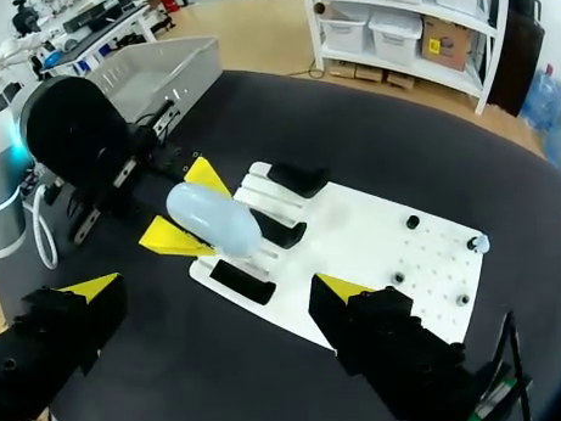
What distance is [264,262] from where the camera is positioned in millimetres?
253

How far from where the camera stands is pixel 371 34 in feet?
4.08

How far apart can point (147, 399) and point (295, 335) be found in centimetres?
17.7

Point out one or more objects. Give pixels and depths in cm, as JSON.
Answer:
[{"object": "case", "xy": [213, 223], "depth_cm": 11.6}]

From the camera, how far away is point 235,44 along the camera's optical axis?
196.7cm

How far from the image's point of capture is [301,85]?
380 mm

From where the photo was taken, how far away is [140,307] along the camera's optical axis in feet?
0.82

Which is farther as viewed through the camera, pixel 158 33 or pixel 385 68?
pixel 158 33

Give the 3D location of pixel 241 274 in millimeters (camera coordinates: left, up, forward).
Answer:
(34, -58, 228)

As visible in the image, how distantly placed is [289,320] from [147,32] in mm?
1968

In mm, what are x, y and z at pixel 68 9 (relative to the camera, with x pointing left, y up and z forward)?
(2874, 2931, 1852)

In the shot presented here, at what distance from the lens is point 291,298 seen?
23.3 cm

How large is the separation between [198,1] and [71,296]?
14.860ft

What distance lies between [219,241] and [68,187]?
457 mm

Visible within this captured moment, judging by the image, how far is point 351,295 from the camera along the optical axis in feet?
0.30

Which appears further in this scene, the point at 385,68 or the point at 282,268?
the point at 385,68

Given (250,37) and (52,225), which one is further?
(250,37)

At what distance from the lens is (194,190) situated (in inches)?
4.78
